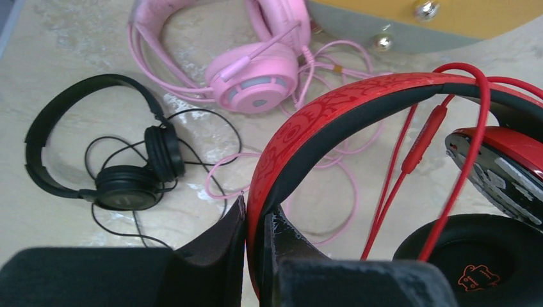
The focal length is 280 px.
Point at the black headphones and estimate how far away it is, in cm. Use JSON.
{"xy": [130, 188], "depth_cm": 29.8}
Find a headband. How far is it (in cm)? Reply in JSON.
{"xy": [102, 81], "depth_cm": 33.5}
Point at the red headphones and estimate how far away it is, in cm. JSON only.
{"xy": [494, 153], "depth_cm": 12.8}
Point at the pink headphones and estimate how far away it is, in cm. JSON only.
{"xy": [251, 73], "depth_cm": 27.3}
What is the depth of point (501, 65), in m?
0.420
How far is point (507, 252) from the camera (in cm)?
14.2
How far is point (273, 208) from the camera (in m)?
0.111
